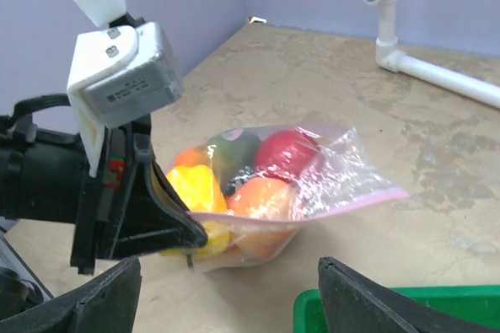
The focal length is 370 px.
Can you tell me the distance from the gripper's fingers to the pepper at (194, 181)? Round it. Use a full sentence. The gap from the gripper tips to the pepper at (194, 181) is around 21 cm.
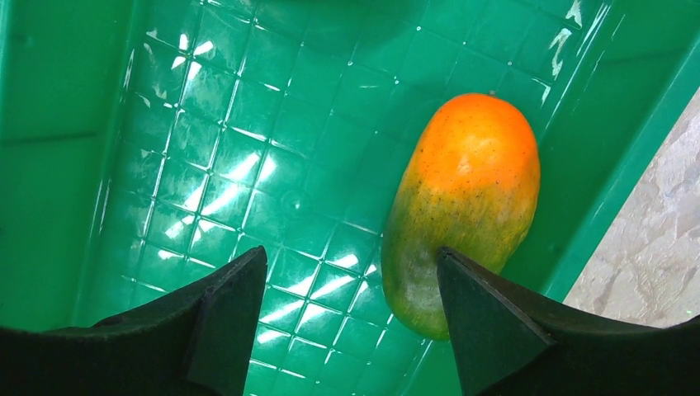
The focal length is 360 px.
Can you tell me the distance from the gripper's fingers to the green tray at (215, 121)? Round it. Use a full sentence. The gap from the gripper tips to the green tray at (215, 121) is around 11 cm.
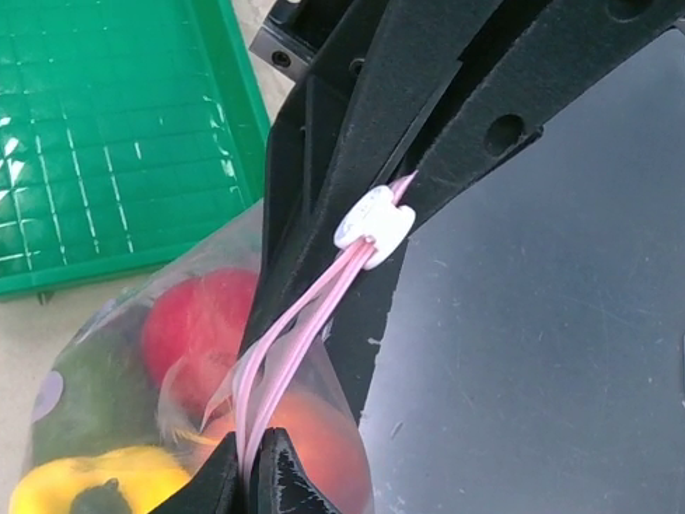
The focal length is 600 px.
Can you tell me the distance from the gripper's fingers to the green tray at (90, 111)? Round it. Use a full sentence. The gap from the gripper tips to the green tray at (90, 111) is around 44 cm.
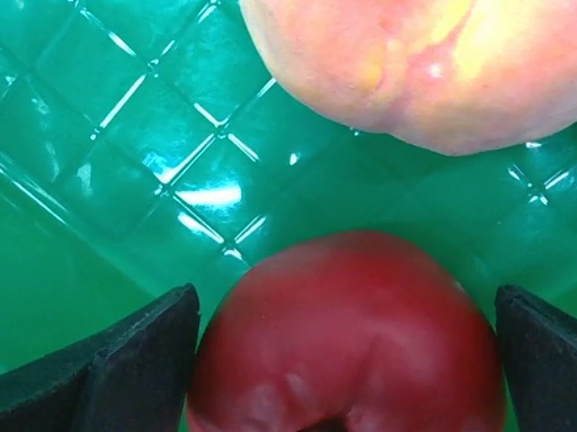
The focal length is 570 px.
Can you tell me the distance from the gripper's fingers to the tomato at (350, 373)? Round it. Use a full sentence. The gap from the gripper tips to the tomato at (350, 373) is around 3 cm.
